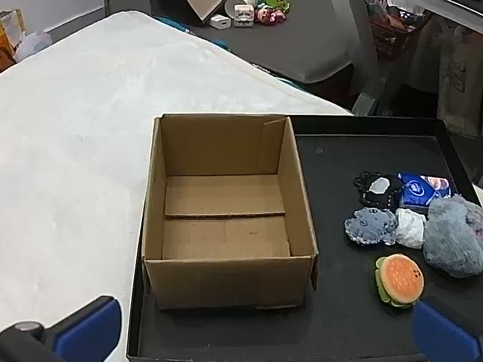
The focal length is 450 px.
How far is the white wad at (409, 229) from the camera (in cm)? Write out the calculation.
Real size ≈ 4.4 cm
Edge pixels: (408, 247), (411, 210)
Size in the image = √((411 − 408)² + (247 − 210)²) = 37 px
Depth = focal length × real size / size in the image = 450 × 4.4 / 37 = 53.5 cm
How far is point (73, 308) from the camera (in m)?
0.432
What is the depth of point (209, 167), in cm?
55.7
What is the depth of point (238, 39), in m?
0.904
